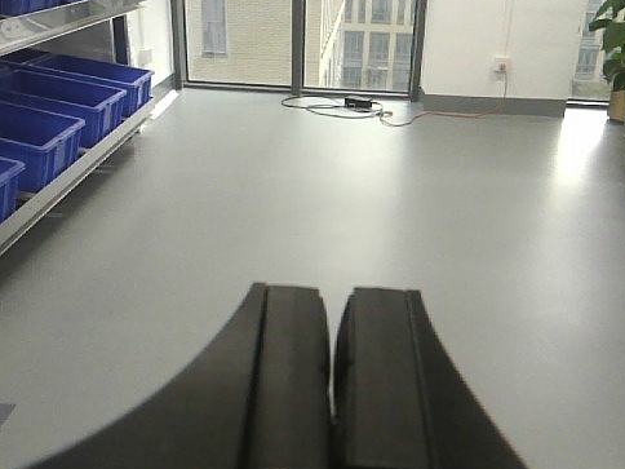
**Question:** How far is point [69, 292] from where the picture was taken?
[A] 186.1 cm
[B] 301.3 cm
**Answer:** A

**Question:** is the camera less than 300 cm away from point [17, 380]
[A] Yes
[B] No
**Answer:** A

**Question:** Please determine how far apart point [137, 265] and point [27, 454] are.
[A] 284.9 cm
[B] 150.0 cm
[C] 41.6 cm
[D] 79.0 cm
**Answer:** D

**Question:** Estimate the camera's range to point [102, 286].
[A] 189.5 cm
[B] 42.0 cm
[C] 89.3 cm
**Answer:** A

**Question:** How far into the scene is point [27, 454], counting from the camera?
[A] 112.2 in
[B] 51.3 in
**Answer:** B

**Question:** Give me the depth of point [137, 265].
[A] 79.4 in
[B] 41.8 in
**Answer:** A

